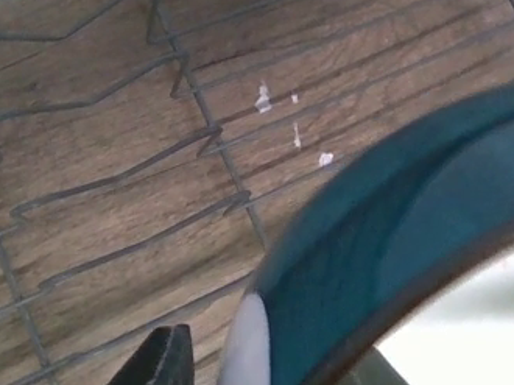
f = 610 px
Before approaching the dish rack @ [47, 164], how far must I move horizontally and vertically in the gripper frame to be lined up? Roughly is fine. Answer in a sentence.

Move the gripper 98 millimetres to the left and 61 millimetres down.

